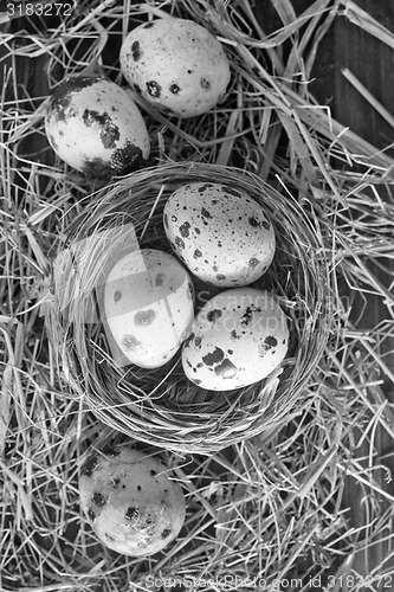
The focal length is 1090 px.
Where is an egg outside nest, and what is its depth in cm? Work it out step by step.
Location: (175, 65)
Edge pixels: (124, 39), (225, 92)
Size in the image = √((225 − 124)² + (92 − 39)²) = 114 px
True size ≈ 3.2 cm
Distance = focal length × true size ÷ size in the image = 1090 × 3.2 ÷ 114 = 30.6 cm
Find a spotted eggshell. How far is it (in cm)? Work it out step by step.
Location: (149, 306)
Edge pixels: (147, 249), (150, 367)
Size in the image = √((150 − 147)² + (367 − 249)²) = 118 px
True size ≈ 3.3 cm
Distance = focal length × true size ÷ size in the image = 1090 × 3.3 ÷ 118 = 30.5 cm
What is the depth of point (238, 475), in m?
0.328
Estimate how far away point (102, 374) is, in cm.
31.7
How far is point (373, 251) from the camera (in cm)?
33.0
